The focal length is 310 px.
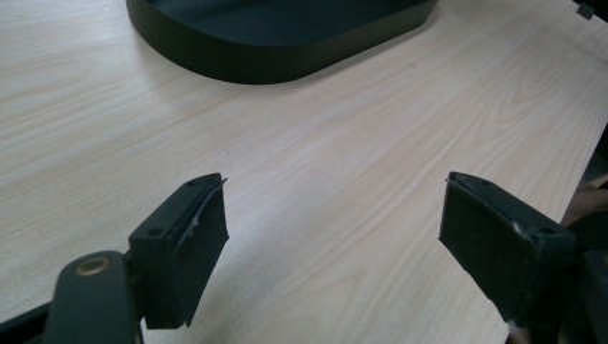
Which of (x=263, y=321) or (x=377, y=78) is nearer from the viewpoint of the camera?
(x=263, y=321)

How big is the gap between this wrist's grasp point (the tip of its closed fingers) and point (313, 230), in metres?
0.048

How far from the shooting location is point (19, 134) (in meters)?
0.143

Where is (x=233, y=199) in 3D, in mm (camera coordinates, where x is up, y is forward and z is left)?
(-14, 153, 35)

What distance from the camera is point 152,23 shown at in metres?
0.175

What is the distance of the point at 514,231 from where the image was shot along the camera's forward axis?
0.225 ft

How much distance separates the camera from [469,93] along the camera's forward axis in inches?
10.00

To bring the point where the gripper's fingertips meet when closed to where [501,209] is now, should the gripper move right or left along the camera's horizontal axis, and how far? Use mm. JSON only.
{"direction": "right", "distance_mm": 37}

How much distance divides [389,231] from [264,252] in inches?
2.68

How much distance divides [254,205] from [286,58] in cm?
9.2

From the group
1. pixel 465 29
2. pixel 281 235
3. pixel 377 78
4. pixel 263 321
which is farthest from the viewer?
pixel 465 29

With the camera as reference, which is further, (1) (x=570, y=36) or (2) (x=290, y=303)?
(1) (x=570, y=36)

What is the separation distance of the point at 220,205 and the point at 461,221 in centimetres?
7.0

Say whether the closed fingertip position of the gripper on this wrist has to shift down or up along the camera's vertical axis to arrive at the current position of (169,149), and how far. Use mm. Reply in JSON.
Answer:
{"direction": "up", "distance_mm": 19}

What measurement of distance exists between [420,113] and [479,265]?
0.162 metres

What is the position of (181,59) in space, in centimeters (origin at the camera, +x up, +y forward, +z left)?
(6.7, 18.4, 7.3)

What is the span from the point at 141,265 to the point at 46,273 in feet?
0.278

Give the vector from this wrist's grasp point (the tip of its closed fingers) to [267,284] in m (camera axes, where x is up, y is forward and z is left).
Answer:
(-0.042, 0.024, 0.026)

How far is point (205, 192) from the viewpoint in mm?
85

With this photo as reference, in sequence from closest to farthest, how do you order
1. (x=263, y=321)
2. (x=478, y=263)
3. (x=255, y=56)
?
(x=478, y=263) < (x=263, y=321) < (x=255, y=56)

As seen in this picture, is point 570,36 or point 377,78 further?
point 570,36

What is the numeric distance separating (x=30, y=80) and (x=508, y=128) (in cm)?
31.2

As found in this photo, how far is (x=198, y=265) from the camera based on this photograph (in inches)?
3.11

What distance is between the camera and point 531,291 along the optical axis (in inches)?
2.60

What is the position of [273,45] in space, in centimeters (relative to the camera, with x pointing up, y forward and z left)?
(7.2, 17.5, 1.8)

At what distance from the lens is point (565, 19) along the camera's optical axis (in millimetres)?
404

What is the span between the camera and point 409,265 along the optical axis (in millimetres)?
159
